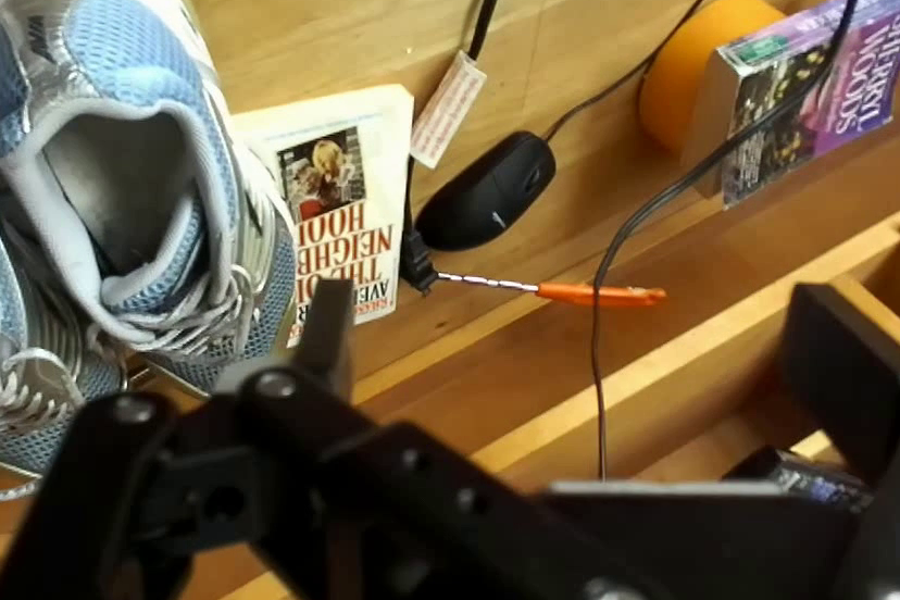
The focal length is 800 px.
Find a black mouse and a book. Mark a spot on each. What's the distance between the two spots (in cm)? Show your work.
Black mouse: at (474, 209), depth ≈ 52.1 cm
Book: at (328, 140), depth ≈ 43.4 cm
Offset across the image ≈ 9.3 cm
Depth offset = 52.1 − 43.4 = 8.7 cm
Distance = √(offset across the image² + depth offset²) = √(9.3² + 8.7²) = 12.7 cm
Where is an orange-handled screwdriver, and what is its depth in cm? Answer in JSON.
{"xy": [570, 292], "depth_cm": 57.5}
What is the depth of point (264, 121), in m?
0.415
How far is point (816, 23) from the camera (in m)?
0.499
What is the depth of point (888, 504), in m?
0.084
